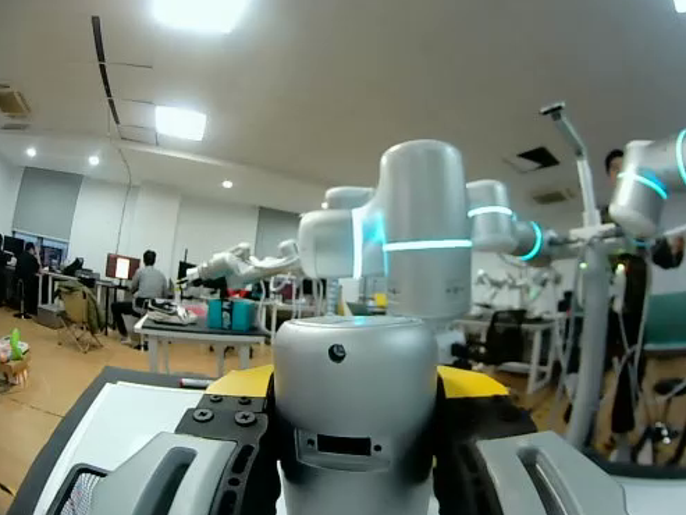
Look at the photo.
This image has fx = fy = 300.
the spot at pixel (253, 45) behind the spot at pixel (434, 284) (depth): 139 cm
the spot at pixel (235, 4) range from camera: 121 cm
depth of the spot at pixel (205, 199): 441 cm
camera range to the spot at pixel (331, 173): 395 cm
line length the spot at pixel (234, 338) to the spot at pixel (331, 173): 303 cm
the spot at pixel (234, 338) distance from viewpoint: 138 cm
